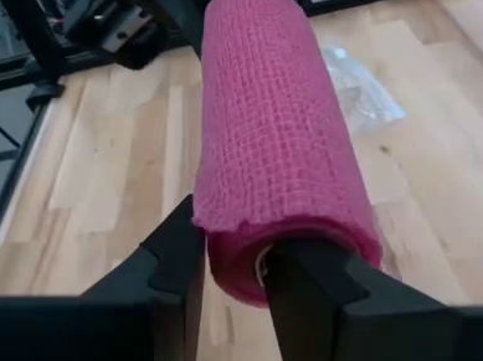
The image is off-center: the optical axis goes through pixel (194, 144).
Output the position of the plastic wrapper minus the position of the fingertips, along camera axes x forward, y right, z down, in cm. (29.7, 16.8, -5.3)
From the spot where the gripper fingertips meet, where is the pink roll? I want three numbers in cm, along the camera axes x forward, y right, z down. (-2.6, 0.7, -1.0)
